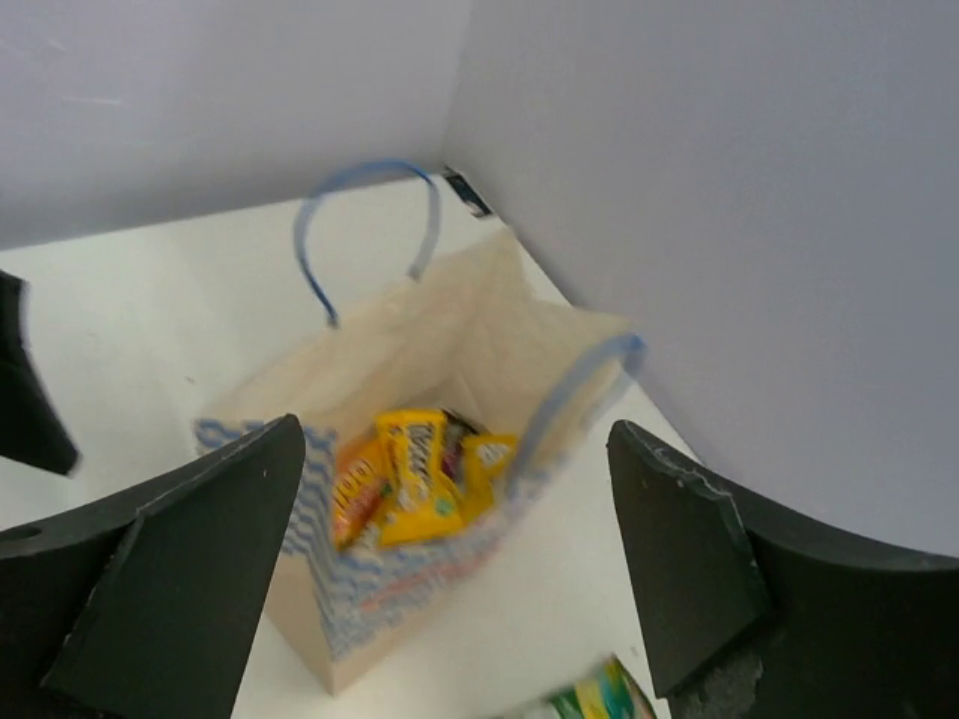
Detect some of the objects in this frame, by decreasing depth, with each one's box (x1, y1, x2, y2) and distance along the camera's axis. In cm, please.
small black object: [444, 168, 493, 219], 92.5 cm
paper bag: [195, 231, 643, 692], 52.8 cm
yellow snack bag: [460, 434, 518, 524], 52.6 cm
yellow snack bag: [333, 439, 388, 548], 49.3 cm
yellow snack bag: [376, 409, 463, 547], 48.3 cm

